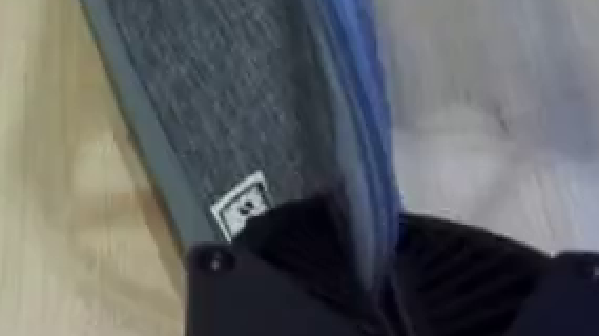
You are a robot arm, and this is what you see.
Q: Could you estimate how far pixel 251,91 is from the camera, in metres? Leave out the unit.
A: 0.213
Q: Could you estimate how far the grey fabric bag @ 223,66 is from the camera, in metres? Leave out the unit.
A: 0.218
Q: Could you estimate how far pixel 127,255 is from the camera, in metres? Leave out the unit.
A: 0.270
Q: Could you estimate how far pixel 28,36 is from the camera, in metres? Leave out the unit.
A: 0.306
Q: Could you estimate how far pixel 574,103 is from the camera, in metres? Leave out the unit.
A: 0.327
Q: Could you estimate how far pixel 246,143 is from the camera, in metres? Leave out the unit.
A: 0.214
